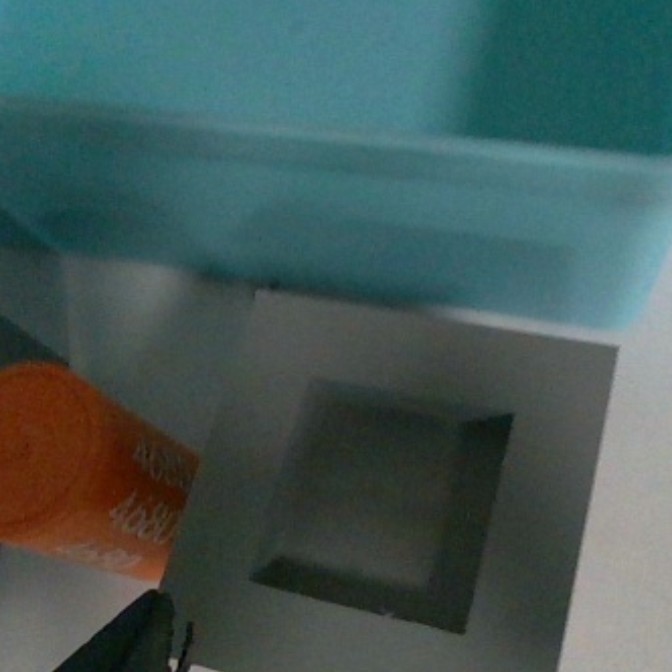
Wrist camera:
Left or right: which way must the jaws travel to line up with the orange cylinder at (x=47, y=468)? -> Left.
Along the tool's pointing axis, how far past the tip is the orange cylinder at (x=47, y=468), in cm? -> 8.8 cm.
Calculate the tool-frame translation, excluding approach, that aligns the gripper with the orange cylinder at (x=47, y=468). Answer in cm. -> Left by 9.5 cm, down by 4.0 cm.
